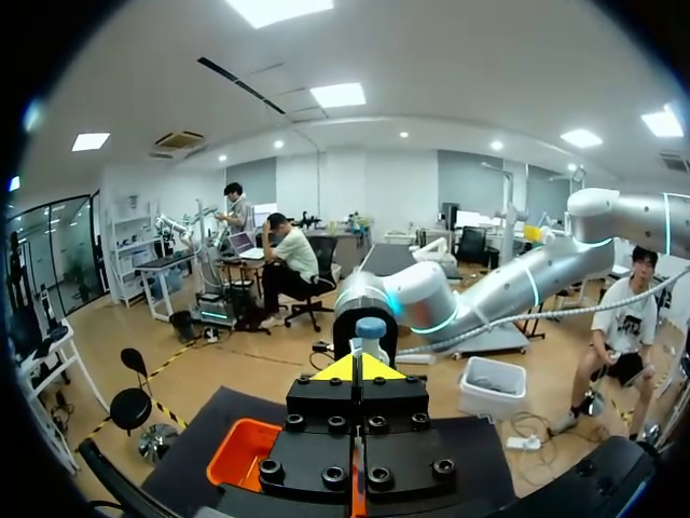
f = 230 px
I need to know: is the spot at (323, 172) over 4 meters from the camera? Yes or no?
Yes.

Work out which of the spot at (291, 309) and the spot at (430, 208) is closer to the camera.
The spot at (291, 309), by the look of it.

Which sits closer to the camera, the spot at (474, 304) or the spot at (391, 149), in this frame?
The spot at (474, 304) is nearer the lens.

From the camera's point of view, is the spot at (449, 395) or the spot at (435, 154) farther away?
It would be the spot at (435, 154).

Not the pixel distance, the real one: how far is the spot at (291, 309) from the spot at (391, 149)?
3.90 meters or so.

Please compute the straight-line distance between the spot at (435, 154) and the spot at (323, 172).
Roughly 2.51 meters in a straight line.

